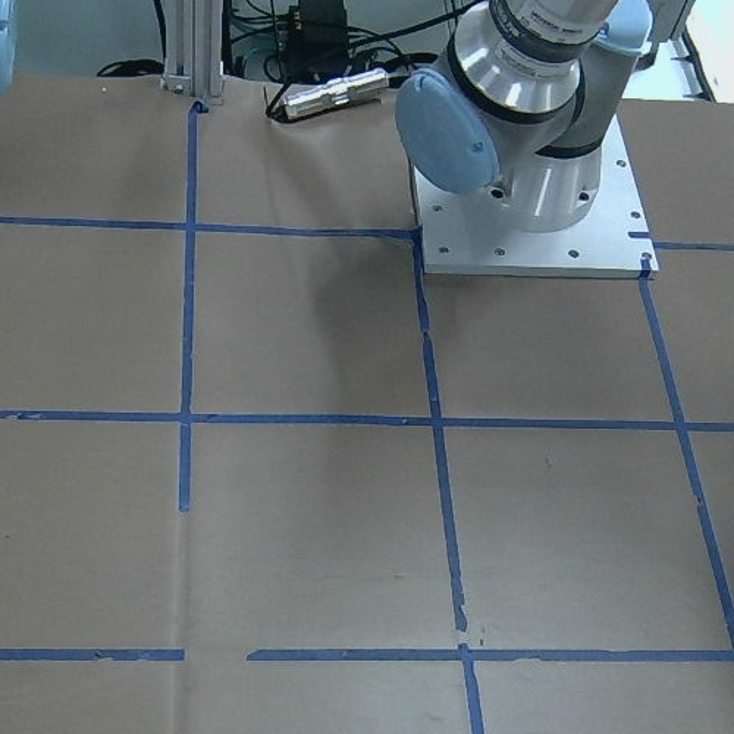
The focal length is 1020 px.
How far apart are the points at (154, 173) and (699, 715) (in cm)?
77.5
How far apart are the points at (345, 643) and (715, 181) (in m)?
0.720
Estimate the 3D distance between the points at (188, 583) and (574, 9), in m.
0.545
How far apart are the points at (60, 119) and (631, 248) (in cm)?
64.7
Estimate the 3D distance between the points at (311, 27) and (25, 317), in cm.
154.3
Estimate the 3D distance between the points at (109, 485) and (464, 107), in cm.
45.2
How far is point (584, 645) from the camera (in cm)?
87.2
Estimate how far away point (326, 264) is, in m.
1.078
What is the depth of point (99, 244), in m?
1.075
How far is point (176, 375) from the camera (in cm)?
99.3
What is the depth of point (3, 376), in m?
0.986
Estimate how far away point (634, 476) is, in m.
0.961
